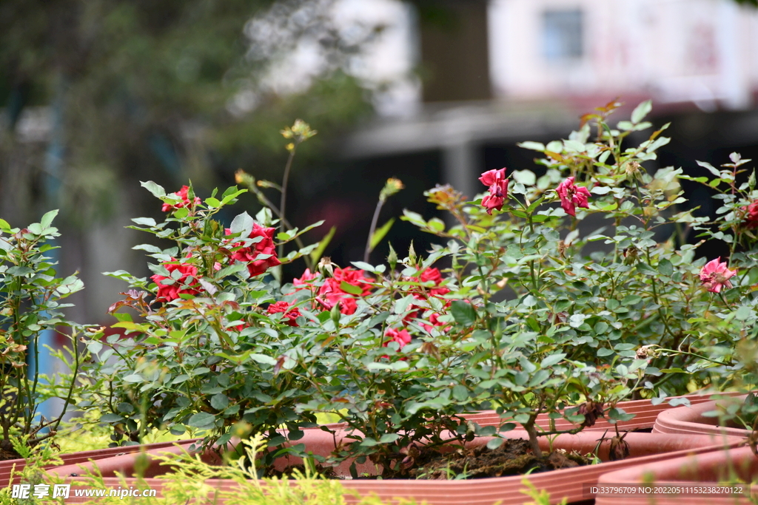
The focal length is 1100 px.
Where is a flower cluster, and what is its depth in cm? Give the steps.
Pixel: (337, 288)
Endpoints: (292, 284), (371, 289)
Size in pixels = sqrt((371 - 292)**2 + (289 - 284)**2) = 79 px
True size ~ 10.6 cm
Depth = focal length * true size / size in pixels = 1100 * 10.6 / 79 = 147.6 cm
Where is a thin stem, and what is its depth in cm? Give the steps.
Pixel: (283, 194)
Endpoints: (279, 256), (294, 144)
Size in pixels = sqrt((294 - 279)**2 + (256 - 144)**2) = 113 px
True size ~ 17.6 cm
Depth = focal length * true size / size in pixels = 1100 * 17.6 / 113 = 171.3 cm
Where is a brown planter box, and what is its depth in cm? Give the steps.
Pixel: (630, 408)
Endpoints: (326, 426), (739, 392)
Size in pixels = sqrt((739 - 326)**2 + (426 - 392)**2) = 414 px
True size ~ 54.8 cm
Depth = focal length * true size / size in pixels = 1100 * 54.8 / 414 = 145.6 cm
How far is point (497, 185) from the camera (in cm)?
133.8
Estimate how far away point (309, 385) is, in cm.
134.7
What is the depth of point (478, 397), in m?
1.23
